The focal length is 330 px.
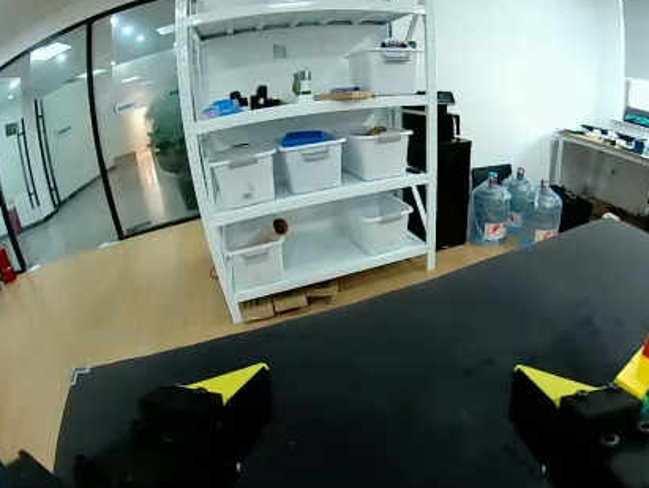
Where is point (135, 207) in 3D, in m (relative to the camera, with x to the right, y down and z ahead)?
(-1.793, -0.333, 2.740)

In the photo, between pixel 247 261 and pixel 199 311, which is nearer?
pixel 247 261

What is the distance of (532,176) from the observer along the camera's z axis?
2.288m

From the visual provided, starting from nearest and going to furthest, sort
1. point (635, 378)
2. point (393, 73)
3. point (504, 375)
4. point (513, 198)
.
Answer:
point (635, 378), point (504, 375), point (393, 73), point (513, 198)

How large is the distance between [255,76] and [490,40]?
1592 mm

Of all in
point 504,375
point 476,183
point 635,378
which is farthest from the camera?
point 476,183

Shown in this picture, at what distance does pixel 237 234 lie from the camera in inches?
62.80

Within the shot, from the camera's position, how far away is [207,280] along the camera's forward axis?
79.30 inches

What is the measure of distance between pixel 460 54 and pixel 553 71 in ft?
3.108

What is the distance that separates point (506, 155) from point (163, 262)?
2687 mm

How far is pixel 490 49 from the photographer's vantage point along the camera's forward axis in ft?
5.940

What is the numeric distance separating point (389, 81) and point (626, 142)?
1966mm

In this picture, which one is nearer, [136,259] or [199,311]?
[199,311]

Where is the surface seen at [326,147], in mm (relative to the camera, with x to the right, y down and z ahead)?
(-2, -418, 1411)

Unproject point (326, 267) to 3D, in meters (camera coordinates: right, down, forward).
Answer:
(0.007, 0.117, 1.654)

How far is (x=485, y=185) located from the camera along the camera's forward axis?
1.871m

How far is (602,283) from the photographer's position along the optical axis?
40.5 centimetres

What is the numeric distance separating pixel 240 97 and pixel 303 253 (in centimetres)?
87.9

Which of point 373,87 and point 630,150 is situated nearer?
point 373,87

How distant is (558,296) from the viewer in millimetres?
403

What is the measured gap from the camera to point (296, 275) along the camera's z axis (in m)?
1.620

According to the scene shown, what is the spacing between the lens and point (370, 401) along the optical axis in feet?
1.022

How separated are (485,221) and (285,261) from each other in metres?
1.234
